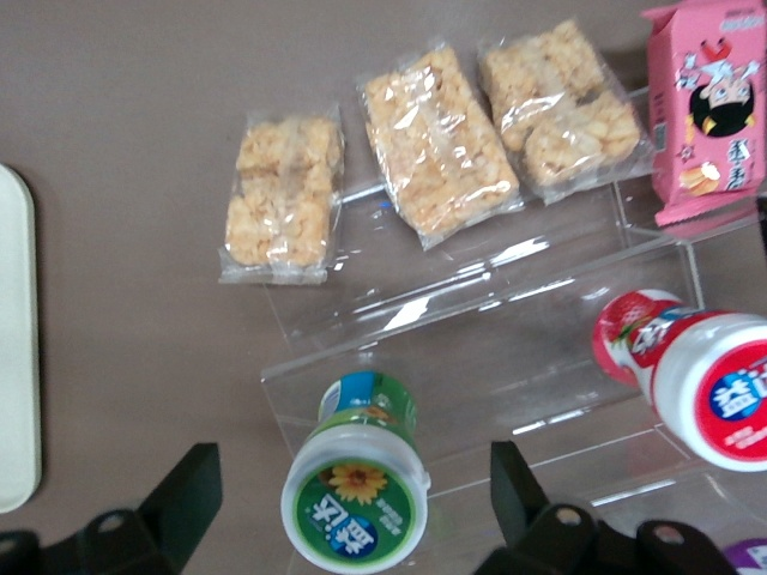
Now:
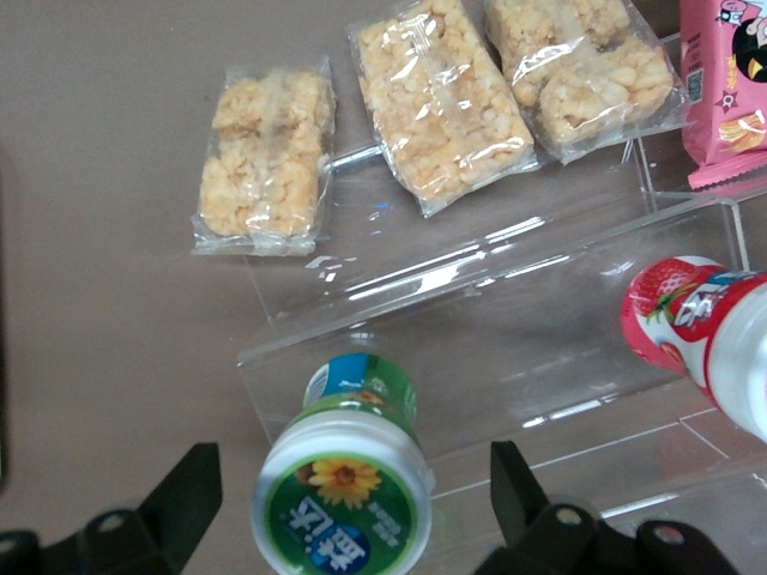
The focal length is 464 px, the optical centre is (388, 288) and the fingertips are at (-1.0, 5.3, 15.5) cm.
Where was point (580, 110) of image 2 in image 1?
[559, 159]
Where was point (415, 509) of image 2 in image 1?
[413, 505]
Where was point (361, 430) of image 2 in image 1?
[369, 441]
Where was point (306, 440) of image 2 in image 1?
[324, 449]
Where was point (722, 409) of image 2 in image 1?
[665, 424]
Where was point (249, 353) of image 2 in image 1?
[271, 371]
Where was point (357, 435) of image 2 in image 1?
[366, 445]
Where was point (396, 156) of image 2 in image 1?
[398, 194]
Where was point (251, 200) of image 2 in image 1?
[271, 235]
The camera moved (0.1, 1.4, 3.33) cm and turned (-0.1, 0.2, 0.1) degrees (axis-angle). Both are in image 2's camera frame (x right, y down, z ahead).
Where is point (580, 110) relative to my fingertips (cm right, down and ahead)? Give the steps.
Match in image 1: (559, 159)
Lens distortion: small
Corrected for the turn = (559, 159) rotated by (0.1, -0.2, -0.1) degrees = (557, 158)
Parallax in y = 158 - 110 = 48 px
Pixels from centre = 158 - 288 = -130 px
Depth = (focal length * move down - pixels from centre * move ahead) / parallax = (464 * 1.4 - (-130) * 3.33) / 48 = (649.6 - (-432.9)) / 48 = 1082.5 / 48 = 22.6 cm
Right of the camera = (x - centre x) * depth / focal length = (580 - 388) * 22.6 / 464 = 9.4 cm
Down from the camera = (y - centre y) * depth / focal length = (110 - 288) * 22.6 / 464 = -8.7 cm
From the fingertips = (right, down, depth) - fingertips = (9.4, -8.7, 22.6) - (-1.0, 5.3, 15.5) = (10.4, -14.0, 7.1) cm
Between the fingers? no
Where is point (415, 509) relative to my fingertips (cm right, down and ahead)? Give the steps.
Match in image 1: (413, 505)
Lens distortion: small
Corrected for the turn = (413, 505) rotated by (0.1, -0.2, -0.1) degrees = (412, 504)
Parallax in y = 504 - 509 = -5 px, too small to triangulate
Estimated depth ≈ 13.6 cm
Right of the camera = (x - centre x) * depth / focal length = (415 - 388) * 13.6 / 464 = 0.8 cm
Down from the camera = (y - centre y) * depth / focal length = (509 - 288) * 13.6 / 464 = 6.5 cm
From the fingertips = (right, down, depth) - fingertips = (0.8, 6.5, 13.6) - (-1.0, 5.3, 15.5) = (1.8, 1.2, -1.9) cm
Between the fingers? maybe
